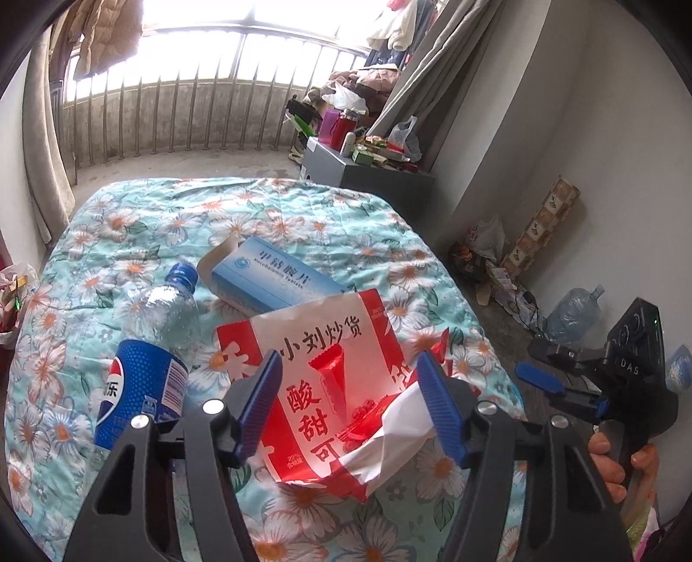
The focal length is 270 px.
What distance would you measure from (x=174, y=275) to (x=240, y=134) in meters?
2.042

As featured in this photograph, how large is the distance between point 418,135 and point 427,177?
30.8cm

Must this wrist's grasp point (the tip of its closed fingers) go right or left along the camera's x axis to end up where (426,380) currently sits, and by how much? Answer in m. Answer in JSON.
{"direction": "right", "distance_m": 0.033}

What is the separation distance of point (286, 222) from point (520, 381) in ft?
3.769

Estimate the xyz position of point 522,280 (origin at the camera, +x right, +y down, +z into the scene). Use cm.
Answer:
(111.4, -7.0, 142.4)

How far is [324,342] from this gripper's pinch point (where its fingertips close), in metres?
0.080

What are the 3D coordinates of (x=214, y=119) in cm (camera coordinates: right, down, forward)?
(-98.6, -128.0, 149.3)

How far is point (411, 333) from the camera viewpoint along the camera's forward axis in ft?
0.891

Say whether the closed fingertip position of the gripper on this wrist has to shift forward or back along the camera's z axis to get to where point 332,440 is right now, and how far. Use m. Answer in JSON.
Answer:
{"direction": "forward", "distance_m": 0.050}

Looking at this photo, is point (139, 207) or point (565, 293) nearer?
point (139, 207)

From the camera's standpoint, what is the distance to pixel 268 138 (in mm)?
1822

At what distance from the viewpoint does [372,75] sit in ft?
3.781

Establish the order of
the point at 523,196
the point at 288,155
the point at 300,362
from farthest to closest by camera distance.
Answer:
the point at 288,155, the point at 523,196, the point at 300,362

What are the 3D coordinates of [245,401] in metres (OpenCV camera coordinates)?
(-0.034, 0.037, 0.079)

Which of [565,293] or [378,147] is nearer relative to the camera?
[378,147]

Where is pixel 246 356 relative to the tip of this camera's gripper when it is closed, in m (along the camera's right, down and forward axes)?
(-0.070, 0.011, 0.044)

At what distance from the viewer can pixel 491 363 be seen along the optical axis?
0.907 ft

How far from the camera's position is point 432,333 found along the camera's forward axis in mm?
277

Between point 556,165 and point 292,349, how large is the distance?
177.0cm

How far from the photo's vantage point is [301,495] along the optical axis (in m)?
0.144

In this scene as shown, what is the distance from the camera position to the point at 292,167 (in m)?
1.712

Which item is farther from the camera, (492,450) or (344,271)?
(344,271)

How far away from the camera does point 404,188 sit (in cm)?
110.4

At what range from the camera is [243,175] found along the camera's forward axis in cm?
145.7

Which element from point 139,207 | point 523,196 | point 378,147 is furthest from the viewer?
point 523,196

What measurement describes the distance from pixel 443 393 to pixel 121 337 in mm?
247

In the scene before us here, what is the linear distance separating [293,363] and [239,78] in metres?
2.086
